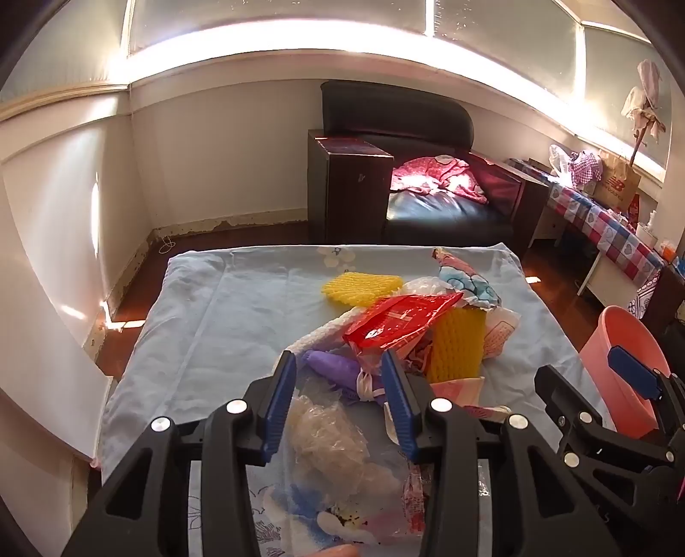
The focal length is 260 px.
If I'm looking through this camera, how far away is the red plastic wrapper at (397, 317), in centimetres? Number only.

19.4

Can you tell how far pixel (367, 78) is from the camera, in centimetres? Number only.

96.2

Give me the direct distance from pixel (367, 78) to pixel (506, 150). Answer in centimetres. Number only.

110.4

How much distance separates the camera from pixel (450, 196), in centimetres? Number only.

95.7

How far back from the lens is pixel (373, 378), in centimetres? Number only.

19.7

For this image, determine the depth of pixel (205, 206). Answer in centimetres. Number only.

128.8

Estimate how far from the lens pixel (398, 468) is. Answer in centimetres. Number only.

16.1

